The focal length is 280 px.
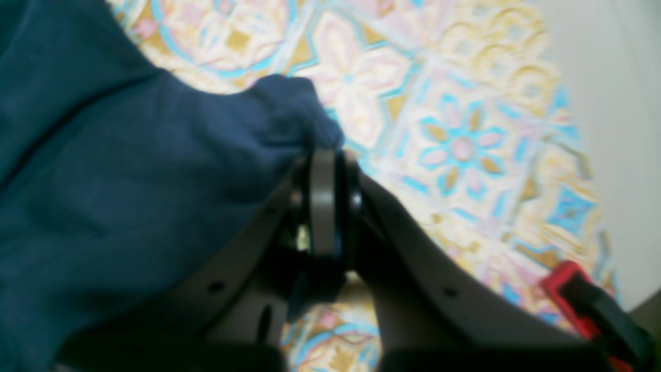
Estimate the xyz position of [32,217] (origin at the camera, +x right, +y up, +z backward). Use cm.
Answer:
(-15.8, -1.6, -14.8)

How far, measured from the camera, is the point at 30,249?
0.487 ft

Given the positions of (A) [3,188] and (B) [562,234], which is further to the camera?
(B) [562,234]

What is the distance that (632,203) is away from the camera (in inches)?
8.09

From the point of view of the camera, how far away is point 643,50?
206mm

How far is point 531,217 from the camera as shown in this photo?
0.196 metres

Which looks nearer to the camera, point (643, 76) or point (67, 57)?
point (67, 57)

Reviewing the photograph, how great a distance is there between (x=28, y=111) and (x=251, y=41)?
12.1 cm

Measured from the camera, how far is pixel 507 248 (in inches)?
7.64

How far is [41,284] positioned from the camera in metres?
0.149

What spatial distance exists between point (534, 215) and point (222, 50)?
232 mm

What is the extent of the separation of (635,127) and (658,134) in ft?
0.070

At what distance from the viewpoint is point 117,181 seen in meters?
0.152

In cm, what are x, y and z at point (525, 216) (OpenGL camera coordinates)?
(13.6, -2.1, -19.5)

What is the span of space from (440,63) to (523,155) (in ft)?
0.282

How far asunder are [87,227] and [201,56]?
0.378ft

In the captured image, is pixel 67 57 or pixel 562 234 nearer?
pixel 67 57

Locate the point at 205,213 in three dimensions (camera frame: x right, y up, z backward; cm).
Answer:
(-6.9, -1.5, -15.7)

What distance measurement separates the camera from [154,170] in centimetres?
15.4

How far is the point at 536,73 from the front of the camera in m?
0.195

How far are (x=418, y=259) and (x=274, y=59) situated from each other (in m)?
0.155
